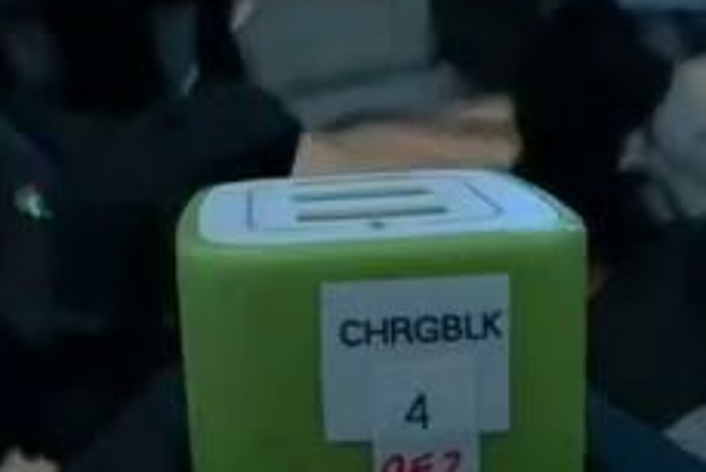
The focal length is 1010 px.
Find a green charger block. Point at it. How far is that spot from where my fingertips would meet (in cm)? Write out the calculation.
Where the fingertips would meet: at (367, 419), depth ~ 10.9 cm
Green charger block: at (380, 288), depth ~ 7.5 cm
Ahead = object depth - fingertip depth = 7.5 - 10.9 = -3.4 cm
Right of the fingertips ~ -0.2 cm
Down from the fingertips ~ -1.6 cm
Straight-line distance = sqrt(ahead**2 + right**2 + down**2) = sqrt((-3.4)**2 + (-0.2)**2 + (-1.6)**2) = 3.8 cm
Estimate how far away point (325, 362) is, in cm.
7.6
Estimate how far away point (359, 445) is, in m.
0.077
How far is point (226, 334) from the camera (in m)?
0.076
